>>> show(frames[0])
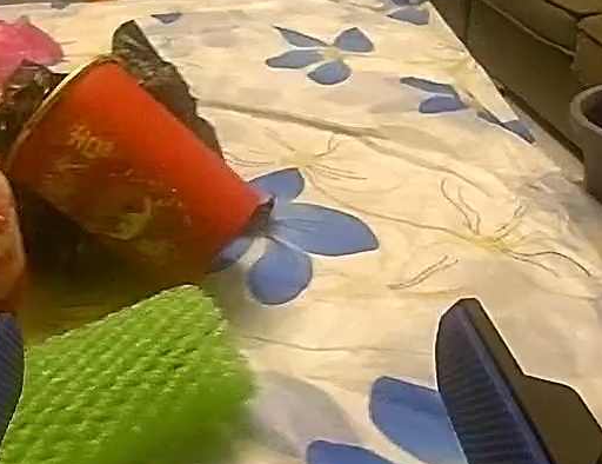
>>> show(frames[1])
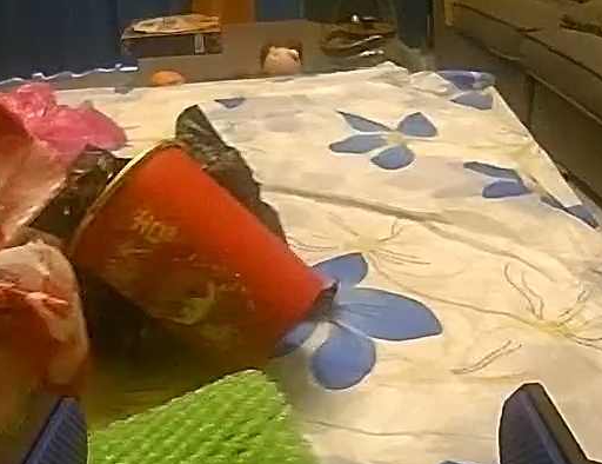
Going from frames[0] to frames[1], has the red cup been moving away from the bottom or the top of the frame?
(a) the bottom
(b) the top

(b)

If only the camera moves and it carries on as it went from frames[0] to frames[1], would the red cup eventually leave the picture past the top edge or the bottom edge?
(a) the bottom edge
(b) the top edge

(a)

